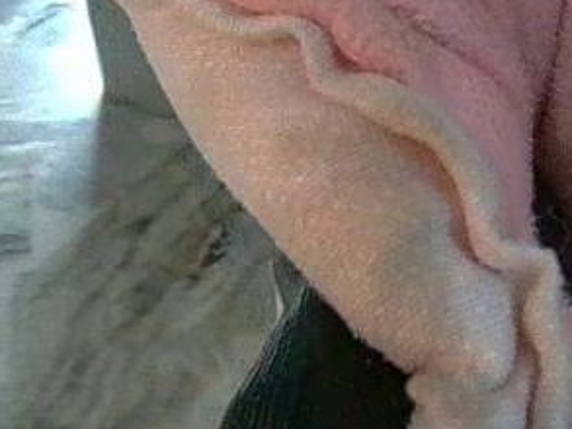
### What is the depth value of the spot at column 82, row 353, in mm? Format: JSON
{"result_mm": 1222}

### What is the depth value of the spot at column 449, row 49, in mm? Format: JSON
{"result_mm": 67}

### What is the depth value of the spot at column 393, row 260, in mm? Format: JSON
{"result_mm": 60}

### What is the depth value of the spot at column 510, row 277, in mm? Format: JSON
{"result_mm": 60}

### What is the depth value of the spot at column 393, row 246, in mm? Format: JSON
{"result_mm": 60}

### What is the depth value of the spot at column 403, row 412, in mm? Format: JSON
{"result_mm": 61}

